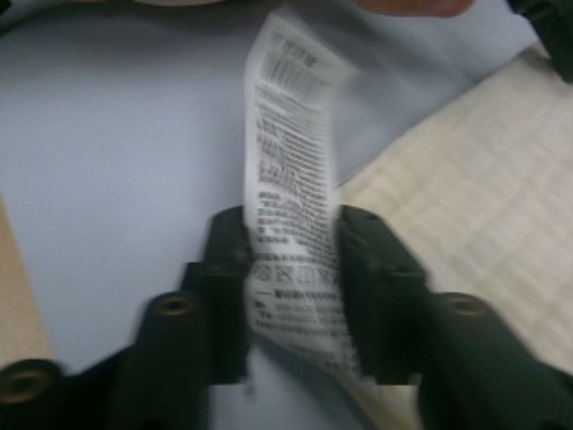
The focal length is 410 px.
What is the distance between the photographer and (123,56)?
0.16 meters

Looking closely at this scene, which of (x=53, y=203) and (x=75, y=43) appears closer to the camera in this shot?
(x=53, y=203)

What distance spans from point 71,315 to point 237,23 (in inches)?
5.23

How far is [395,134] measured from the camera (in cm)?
15.6

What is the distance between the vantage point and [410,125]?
0.16m

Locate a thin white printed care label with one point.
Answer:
(296, 181)

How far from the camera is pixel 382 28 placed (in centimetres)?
18.0

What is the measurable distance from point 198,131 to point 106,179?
0.04m

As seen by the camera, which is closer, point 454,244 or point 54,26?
point 454,244

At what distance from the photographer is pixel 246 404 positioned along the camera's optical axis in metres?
0.10

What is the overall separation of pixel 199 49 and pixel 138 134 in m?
0.05

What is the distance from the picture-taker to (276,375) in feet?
0.31

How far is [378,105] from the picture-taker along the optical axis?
16.4 cm

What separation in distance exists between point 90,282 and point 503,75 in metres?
0.18

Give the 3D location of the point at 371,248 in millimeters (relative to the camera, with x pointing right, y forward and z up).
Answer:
(17, 83, -7)

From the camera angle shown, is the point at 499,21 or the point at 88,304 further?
the point at 499,21

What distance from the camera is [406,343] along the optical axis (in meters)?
0.08

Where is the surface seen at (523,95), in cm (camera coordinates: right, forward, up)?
(9.7, 17.2, 4.9)
